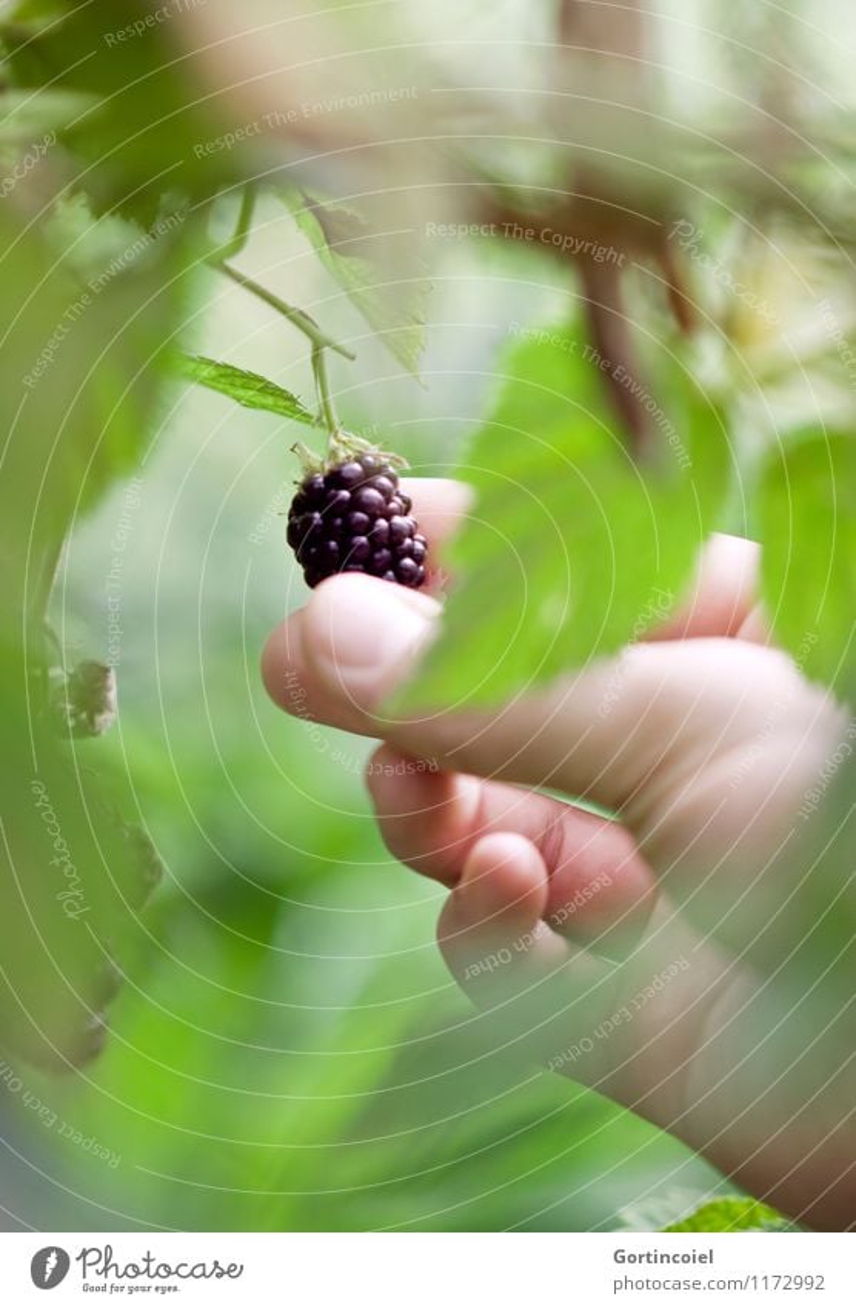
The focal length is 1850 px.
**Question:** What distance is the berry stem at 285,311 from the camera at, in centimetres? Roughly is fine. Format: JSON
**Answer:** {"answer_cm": 24}

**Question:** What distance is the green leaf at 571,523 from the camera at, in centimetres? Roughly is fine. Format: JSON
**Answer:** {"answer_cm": 20}

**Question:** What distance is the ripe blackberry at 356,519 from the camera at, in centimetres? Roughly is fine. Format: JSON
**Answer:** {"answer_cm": 23}

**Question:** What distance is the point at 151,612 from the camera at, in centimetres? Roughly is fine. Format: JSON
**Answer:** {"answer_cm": 25}

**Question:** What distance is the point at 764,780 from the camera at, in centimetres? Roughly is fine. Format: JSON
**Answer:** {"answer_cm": 24}

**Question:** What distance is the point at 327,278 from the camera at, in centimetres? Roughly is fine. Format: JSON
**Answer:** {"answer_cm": 23}

